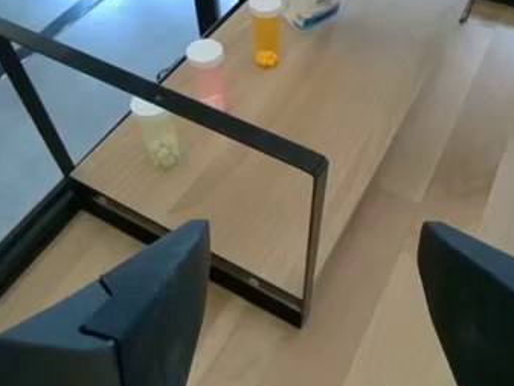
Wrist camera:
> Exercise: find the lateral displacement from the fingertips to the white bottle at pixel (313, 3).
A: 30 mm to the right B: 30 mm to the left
A
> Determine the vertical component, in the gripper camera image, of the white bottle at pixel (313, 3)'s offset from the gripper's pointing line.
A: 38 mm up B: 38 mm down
A
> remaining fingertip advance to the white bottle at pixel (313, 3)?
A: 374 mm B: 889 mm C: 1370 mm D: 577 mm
A
